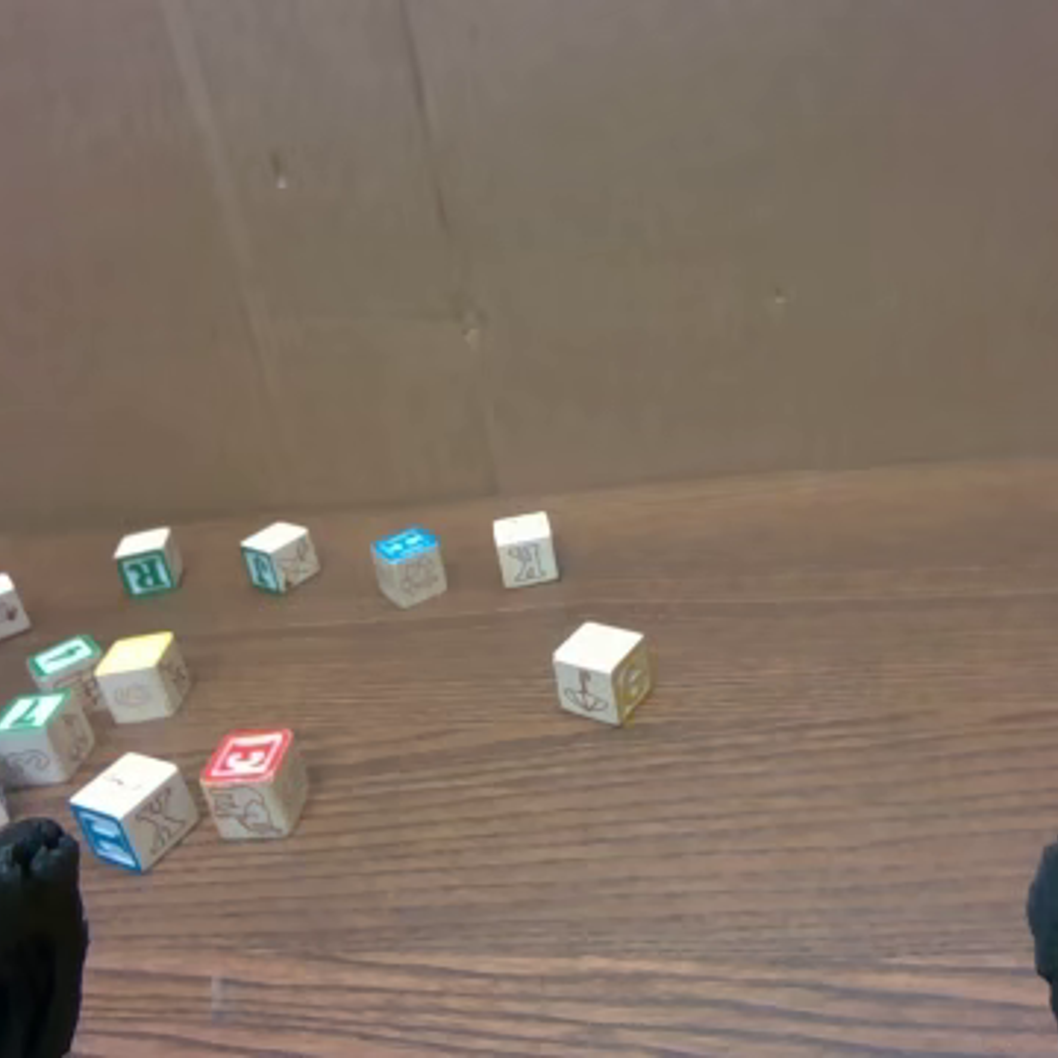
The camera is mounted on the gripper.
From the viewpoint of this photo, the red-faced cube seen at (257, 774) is 366 millimeters away.
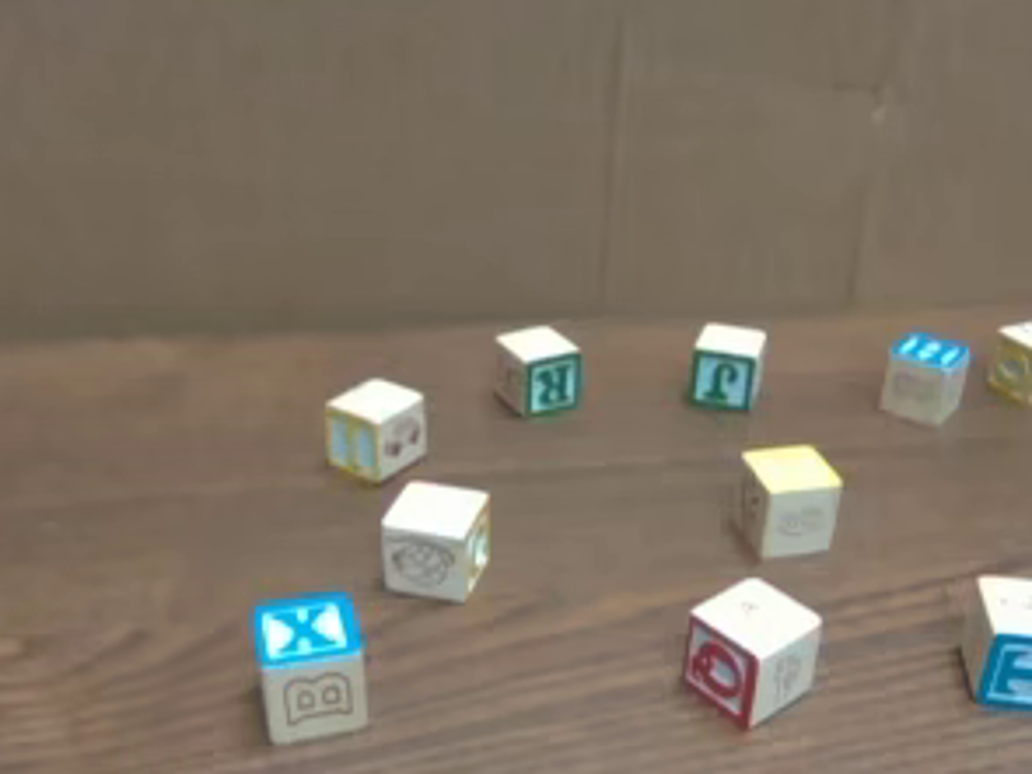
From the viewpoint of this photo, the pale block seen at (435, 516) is 395 millimeters away.
